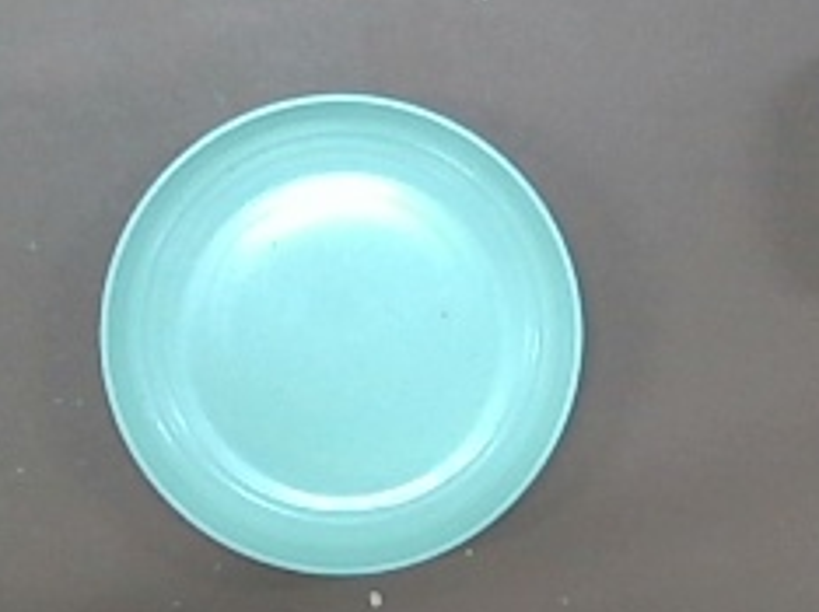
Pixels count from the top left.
Width-wise, the pale green plate comes in at 19.7 centimeters.
